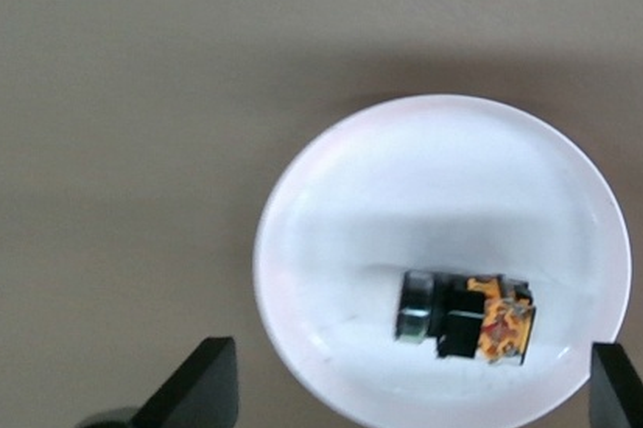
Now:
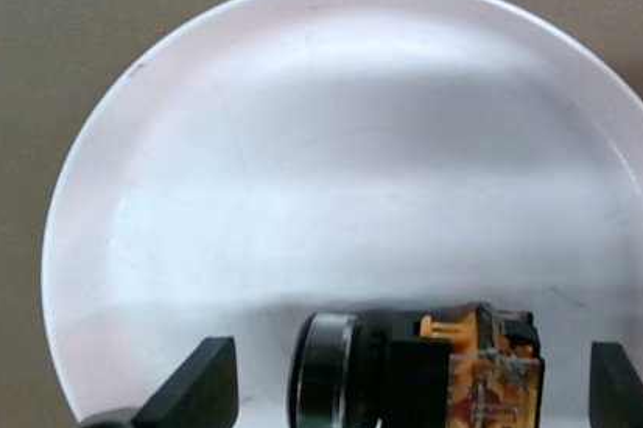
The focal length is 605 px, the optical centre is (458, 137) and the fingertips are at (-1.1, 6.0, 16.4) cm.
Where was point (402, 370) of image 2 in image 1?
[460, 306]
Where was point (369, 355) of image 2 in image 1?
[441, 297]
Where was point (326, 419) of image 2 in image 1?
[418, 329]
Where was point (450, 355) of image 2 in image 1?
[485, 301]
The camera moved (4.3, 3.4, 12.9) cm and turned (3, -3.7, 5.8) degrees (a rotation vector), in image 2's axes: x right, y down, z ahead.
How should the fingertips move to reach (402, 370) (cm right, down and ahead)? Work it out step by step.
In image 1: (460, 306)
Lens distortion: small
Corrected for the turn = (460, 306) rotated by (-3, 3.7, -5.8) degrees = (518, 338)
Parallax in x = 518 - 402 = 116 px
Pixels from centre = 518 - 458 = 60 px
Depth = (focal length × move right - pixels from centre × move ahead) / parallax = (605 × 4.3 - 60 × 12.9) / 116 = (2601.5 - 774) / 116 = 1827.5 / 116 = 15.8 cm
Right of the camera = (x - centre x) × depth / focal length = (402 - 458) × 15.8 / 605 = -1.5 cm
Down from the camera = (y - centre y) × depth / focal length = (370 - 137) × 15.8 / 605 = 6.1 cm
Offset = (right, down, depth) - fingertips = (-1.5, 6.1, 15.8) - (-1.1, 6.0, 16.4) = (-0.4, 0.1, -0.6) cm
Would closing now pinch that exact spot? yes
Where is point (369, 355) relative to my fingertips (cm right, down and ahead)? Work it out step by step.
In image 1: (441, 297)
Lens distortion: small
Corrected for the turn = (441, 297) rotated by (-3, 3.7, -5.8) degrees = (498, 330)
Parallax in x = 498 - 369 = 129 px
Pixels from centre = 498 - 458 = 40 px
Depth = (focal length × move right - pixels from centre × move ahead) / parallax = (605 × 4.3 - 40 × 12.9) / 129 = (2601.5 - 516) / 129 = 2085.5 / 129 = 16.2 cm
Right of the camera = (x - centre x) × depth / focal length = (369 - 458) × 16.2 / 605 = -2.4 cm
Down from the camera = (y - centre y) × depth / focal length = (355 - 137) × 16.2 / 605 = 5.8 cm
Offset = (right, down, depth) - fingertips = (-2.4, 5.8, 16.2) - (-1.1, 6.0, 16.4) = (-1.3, -0.2, -0.2) cm
Would closing now pinch that exact spot? yes
